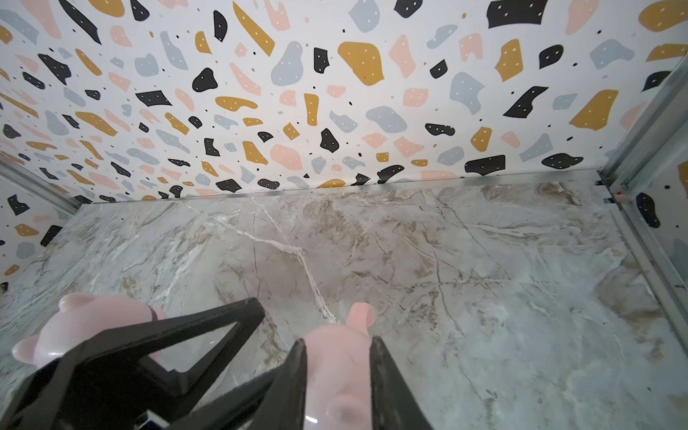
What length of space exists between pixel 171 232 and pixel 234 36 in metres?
0.383

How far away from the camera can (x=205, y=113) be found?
40.0 centimetres

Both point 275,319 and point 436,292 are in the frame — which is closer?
point 436,292

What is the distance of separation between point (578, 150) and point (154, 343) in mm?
509

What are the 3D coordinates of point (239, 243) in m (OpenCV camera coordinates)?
(-0.180, 0.050, 0.434)

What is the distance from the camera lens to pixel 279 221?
1.445 feet

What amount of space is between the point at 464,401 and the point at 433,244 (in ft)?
0.546

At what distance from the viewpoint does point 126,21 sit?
0.309m

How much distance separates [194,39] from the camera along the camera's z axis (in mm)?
314

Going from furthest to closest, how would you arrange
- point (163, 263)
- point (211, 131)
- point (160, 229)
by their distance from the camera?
point (160, 229) → point (163, 263) → point (211, 131)

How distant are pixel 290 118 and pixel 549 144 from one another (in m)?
0.383

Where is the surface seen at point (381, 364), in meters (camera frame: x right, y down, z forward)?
(0.014, 0.046, 0.078)

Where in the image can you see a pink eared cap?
[337,380]

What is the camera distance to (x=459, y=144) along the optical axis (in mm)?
368

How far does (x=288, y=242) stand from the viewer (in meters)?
0.407

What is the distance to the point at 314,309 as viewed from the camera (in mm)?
330

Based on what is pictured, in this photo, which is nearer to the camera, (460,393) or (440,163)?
(460,393)

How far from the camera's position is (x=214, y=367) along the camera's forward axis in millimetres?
143
